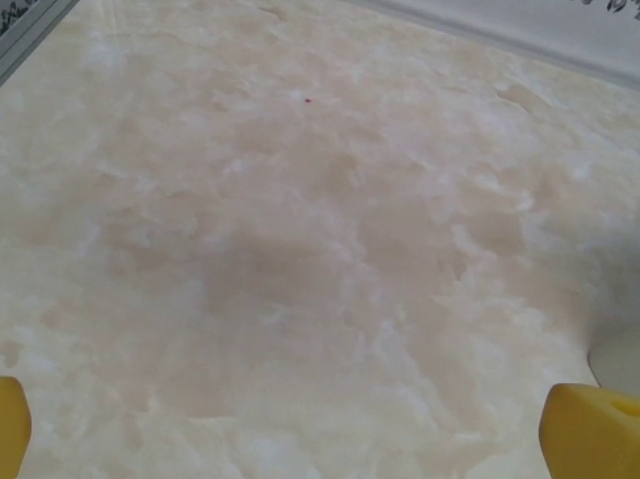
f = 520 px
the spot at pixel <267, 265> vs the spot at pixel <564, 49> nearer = spot at pixel <267, 265>
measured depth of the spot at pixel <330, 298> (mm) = 301
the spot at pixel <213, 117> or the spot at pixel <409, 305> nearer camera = spot at pixel <409, 305>
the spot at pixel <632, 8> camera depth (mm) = 450
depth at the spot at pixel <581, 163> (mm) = 400
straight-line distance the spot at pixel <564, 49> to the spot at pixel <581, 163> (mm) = 152
